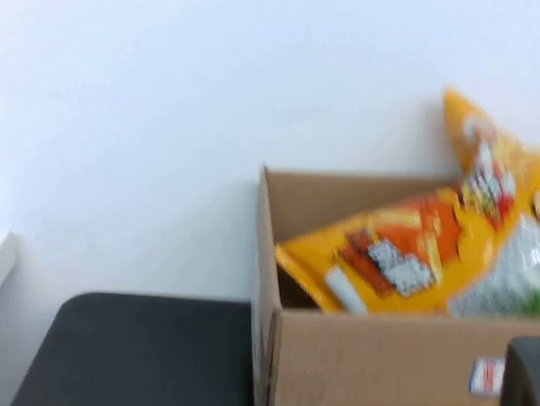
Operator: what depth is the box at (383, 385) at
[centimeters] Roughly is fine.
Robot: Approx. 41 cm.
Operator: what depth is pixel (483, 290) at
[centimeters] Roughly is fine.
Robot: Approx. 50 cm.
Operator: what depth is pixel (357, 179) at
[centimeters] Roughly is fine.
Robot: Approx. 58 cm.
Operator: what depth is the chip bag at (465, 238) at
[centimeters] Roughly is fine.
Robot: Approx. 50 cm.
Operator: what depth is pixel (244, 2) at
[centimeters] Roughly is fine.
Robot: Approx. 52 cm.
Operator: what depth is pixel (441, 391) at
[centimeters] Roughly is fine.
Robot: Approx. 42 cm.
